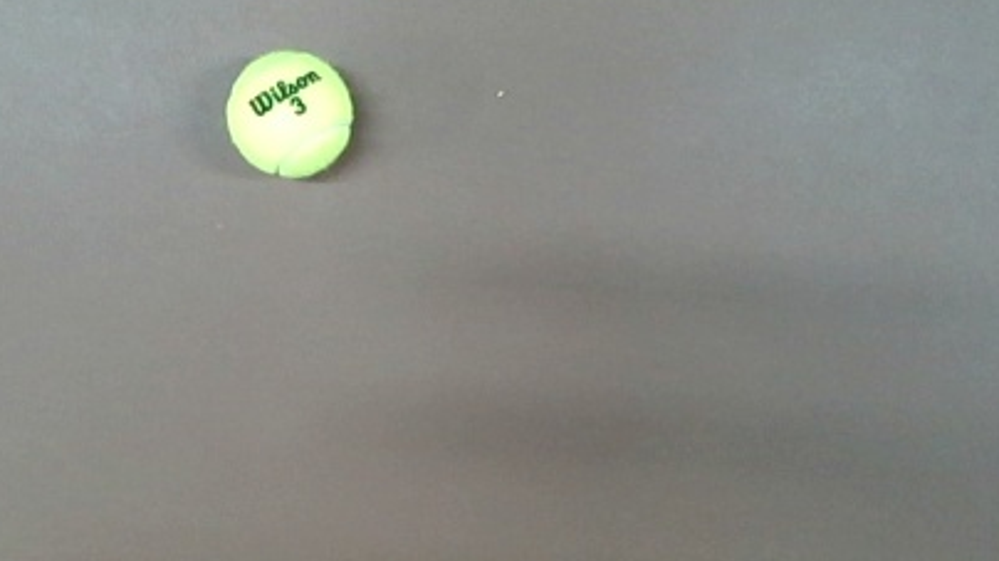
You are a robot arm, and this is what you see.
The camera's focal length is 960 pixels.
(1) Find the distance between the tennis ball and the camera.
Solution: 50.3 cm
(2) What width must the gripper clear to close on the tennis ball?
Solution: 6.9 cm
